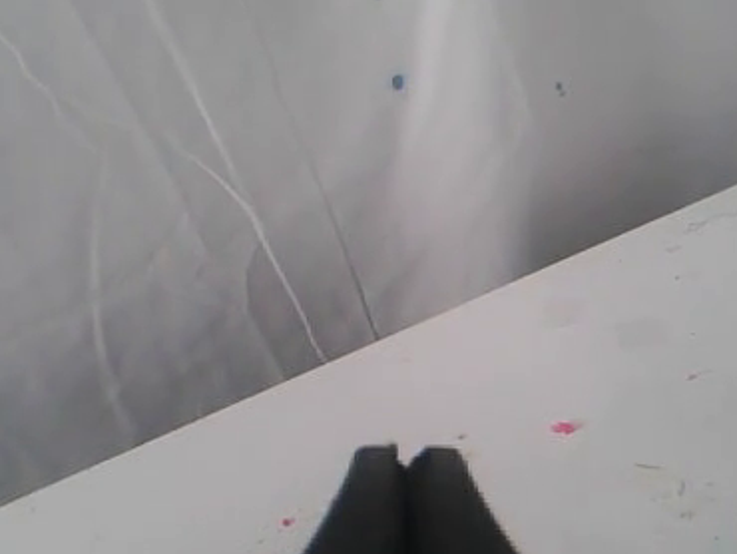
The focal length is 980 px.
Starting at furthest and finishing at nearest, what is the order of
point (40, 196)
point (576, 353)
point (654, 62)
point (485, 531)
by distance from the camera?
point (654, 62)
point (40, 196)
point (576, 353)
point (485, 531)

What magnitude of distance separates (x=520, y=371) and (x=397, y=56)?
236mm

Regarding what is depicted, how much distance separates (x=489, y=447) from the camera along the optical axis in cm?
57.5

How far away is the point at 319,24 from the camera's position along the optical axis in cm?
66.0

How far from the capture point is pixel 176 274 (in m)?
0.722

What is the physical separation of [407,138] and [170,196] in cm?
17.5

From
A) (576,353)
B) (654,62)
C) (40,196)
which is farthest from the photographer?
(654,62)

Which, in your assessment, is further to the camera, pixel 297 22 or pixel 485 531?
pixel 297 22

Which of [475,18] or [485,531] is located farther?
[475,18]

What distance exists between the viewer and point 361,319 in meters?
0.780

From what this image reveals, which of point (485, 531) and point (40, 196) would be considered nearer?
point (485, 531)

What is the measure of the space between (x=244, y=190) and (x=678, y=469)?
0.354m

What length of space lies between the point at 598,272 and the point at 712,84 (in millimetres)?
188

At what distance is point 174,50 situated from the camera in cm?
64.4

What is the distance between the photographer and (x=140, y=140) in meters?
0.667

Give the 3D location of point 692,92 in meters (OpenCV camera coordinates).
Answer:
(0.250, -0.142, 0.749)

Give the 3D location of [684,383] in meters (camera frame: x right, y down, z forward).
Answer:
(0.184, 0.062, 0.570)

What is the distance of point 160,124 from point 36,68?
0.276ft

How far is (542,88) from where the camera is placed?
0.720 m

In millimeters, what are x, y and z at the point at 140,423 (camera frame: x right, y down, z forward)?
(-178, 114, 775)

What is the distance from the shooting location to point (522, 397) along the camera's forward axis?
0.602 m

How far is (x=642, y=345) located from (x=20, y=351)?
17.20 inches

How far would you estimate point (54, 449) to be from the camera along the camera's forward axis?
0.768 metres
